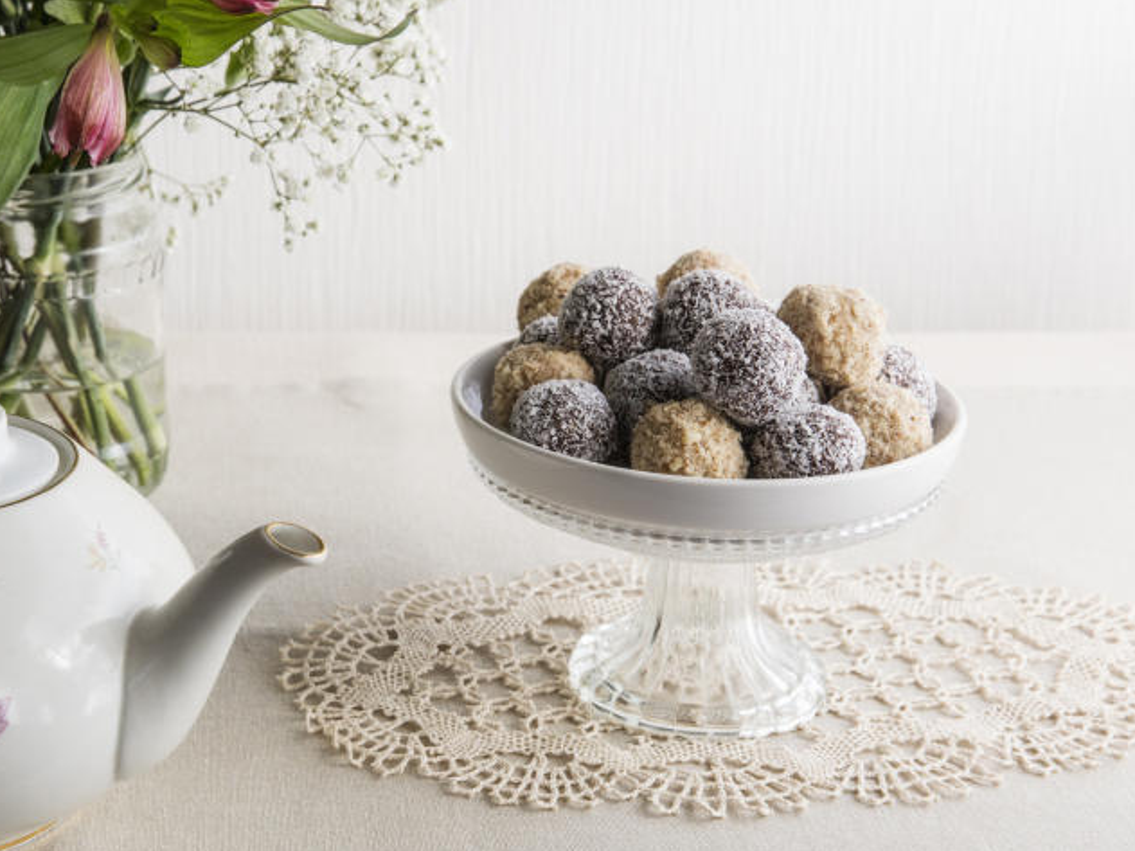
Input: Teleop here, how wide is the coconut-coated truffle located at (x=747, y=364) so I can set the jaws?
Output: 39 mm
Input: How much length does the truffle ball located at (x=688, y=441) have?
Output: 40 mm
